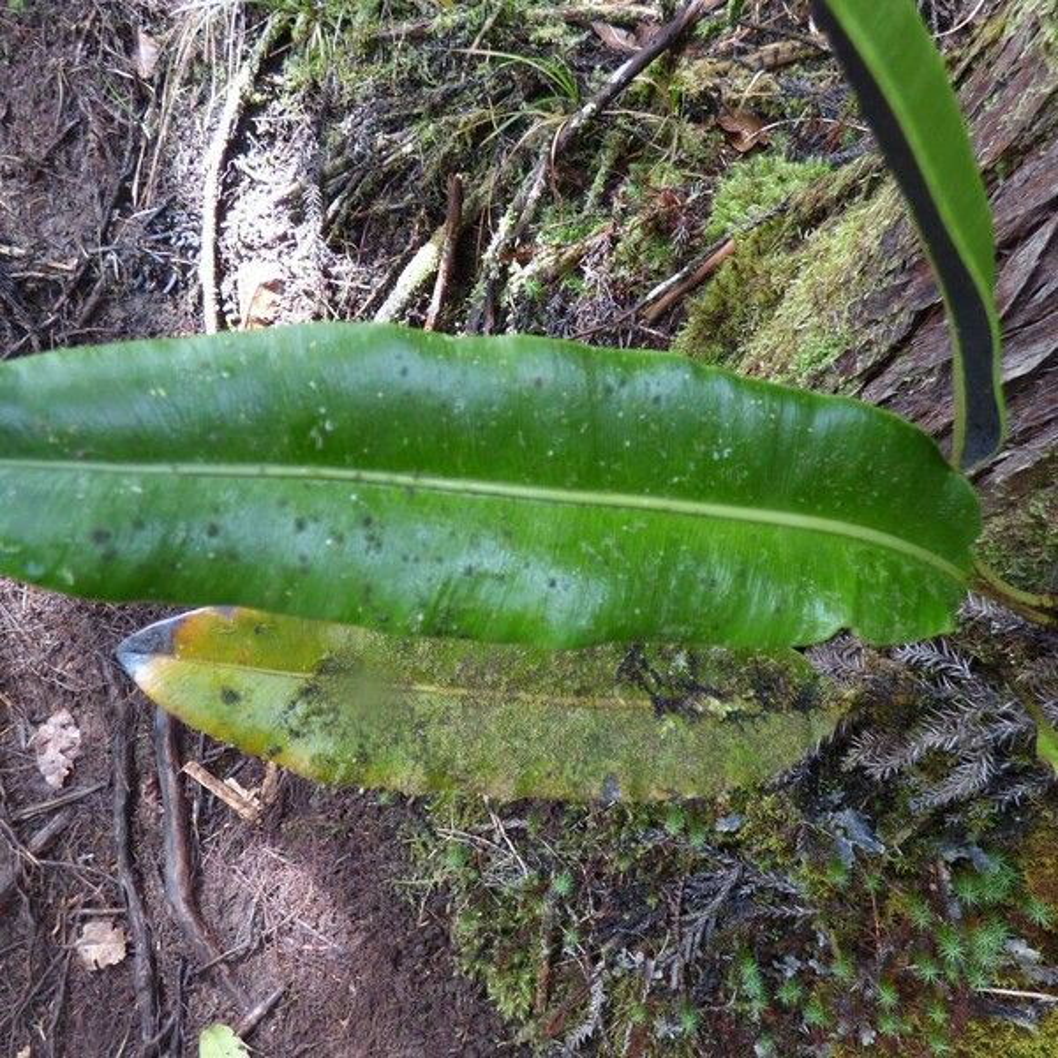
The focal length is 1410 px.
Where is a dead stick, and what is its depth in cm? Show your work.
Location: (127, 864)
Edge pixels: (106, 663), (149, 1051)
Apparent size = √((149 − 106)² + (1051 − 663)²) = 390 px
Actual size ≈ 15.2 cm
Depth = focal length × actual size ÷ apparent size = 1410 × 15.2 ÷ 390 = 55.0 cm
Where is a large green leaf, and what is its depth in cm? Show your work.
Location: (478, 706)
Edge pixels: (124, 663), (827, 732)
Apparent size = √((827 − 124)² + (732 − 663)²) = 706 px
Actual size ≈ 21.2 cm
Depth = focal length × actual size ÷ apparent size = 1410 × 21.2 ÷ 706 = 42.3 cm
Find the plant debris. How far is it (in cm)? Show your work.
Location: (57, 748)
Edge pixels: (53, 789), (62, 709)
Apparent size = √((62 − 53)² + (789 − 709)²) = 81 px
Actual size ≈ 3.2 cm
Depth = focal length × actual size ÷ apparent size = 1410 × 3.2 ÷ 81 = 55.7 cm
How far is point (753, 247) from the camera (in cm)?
45.9
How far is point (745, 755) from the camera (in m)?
0.41
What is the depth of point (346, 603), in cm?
30.8
